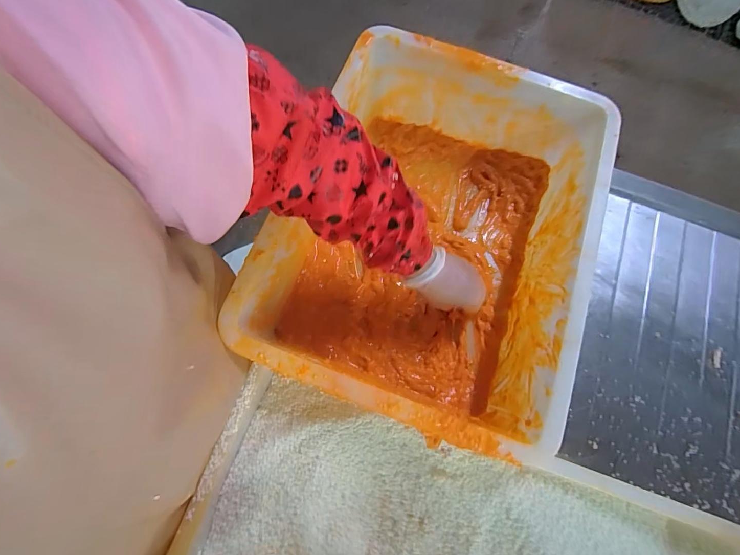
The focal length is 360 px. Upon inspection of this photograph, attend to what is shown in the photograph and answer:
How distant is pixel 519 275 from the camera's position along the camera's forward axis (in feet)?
1.866

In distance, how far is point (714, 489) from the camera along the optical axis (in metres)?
0.507

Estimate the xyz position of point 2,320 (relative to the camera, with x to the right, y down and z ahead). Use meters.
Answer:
(-0.159, 0.019, 0.152)

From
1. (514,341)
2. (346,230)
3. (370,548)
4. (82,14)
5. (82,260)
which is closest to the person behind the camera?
(82,14)

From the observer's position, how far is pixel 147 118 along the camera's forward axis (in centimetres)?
18.0

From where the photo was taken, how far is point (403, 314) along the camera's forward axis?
0.539 meters

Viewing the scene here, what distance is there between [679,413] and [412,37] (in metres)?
0.672

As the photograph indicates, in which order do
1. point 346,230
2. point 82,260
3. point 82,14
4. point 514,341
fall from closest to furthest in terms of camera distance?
point 82,14 → point 82,260 → point 346,230 → point 514,341

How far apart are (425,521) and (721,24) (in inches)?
108.32

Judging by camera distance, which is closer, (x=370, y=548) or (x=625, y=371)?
(x=370, y=548)

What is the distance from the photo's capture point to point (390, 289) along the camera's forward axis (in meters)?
0.545

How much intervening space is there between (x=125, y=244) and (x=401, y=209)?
0.824 ft

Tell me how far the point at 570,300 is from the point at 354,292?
0.281 metres

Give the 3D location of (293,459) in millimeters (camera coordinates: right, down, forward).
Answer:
(-86, 203, 398)

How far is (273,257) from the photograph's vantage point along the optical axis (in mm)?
425

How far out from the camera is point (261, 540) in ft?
1.314

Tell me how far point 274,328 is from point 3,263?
1.139 ft

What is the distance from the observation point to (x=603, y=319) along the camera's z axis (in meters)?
0.574

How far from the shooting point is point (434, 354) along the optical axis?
52.3 cm

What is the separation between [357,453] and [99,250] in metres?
0.334

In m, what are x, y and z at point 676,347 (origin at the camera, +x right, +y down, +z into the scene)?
(0.469, 0.107, 0.567)

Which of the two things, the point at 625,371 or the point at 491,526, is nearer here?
the point at 491,526

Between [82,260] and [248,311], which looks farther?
[248,311]
